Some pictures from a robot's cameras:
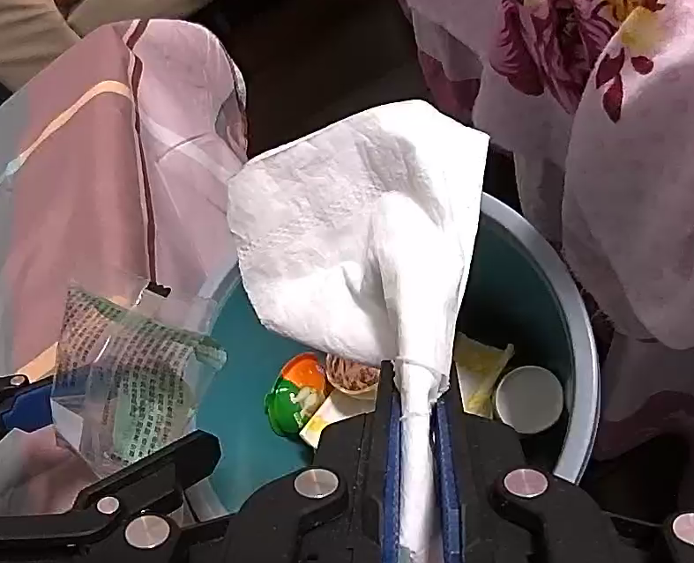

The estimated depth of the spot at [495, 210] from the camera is 26.8 centimetres.
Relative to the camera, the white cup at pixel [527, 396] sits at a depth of 31.3 centimetres.
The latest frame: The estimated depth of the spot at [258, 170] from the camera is 13.8 centimetres.
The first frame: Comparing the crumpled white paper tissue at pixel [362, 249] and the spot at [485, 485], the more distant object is the crumpled white paper tissue at pixel [362, 249].
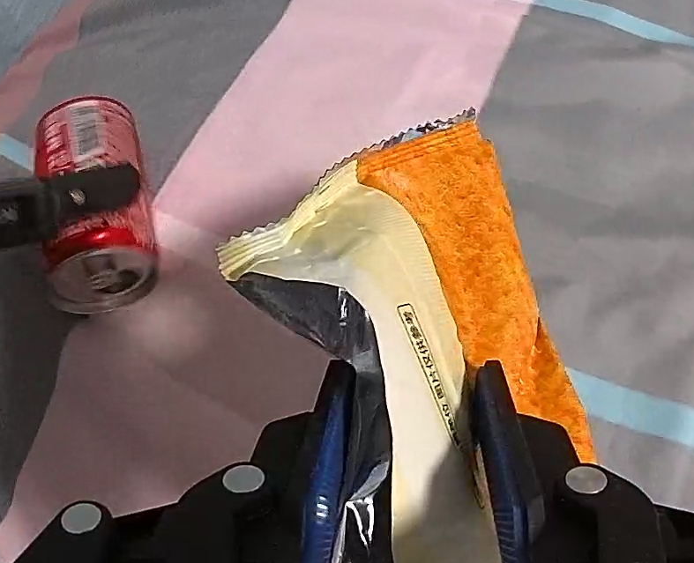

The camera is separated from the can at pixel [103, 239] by 20.1 centimetres.
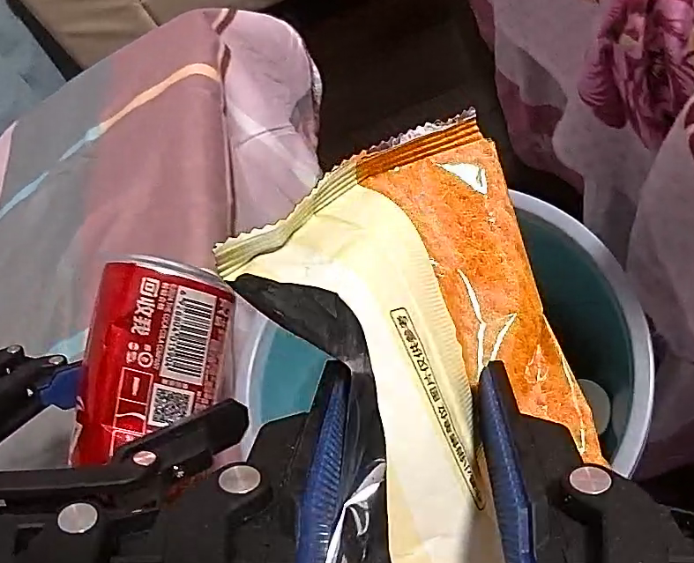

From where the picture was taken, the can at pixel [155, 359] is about 18.2 centimetres away.
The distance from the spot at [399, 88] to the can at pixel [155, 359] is 99.2 centimetres.
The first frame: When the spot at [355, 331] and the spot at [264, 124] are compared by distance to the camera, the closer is the spot at [355, 331].
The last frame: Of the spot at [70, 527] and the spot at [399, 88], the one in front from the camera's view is the spot at [70, 527].
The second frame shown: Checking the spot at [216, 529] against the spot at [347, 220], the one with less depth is the spot at [216, 529].
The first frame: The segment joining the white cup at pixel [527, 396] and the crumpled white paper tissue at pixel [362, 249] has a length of 22.3 centimetres.
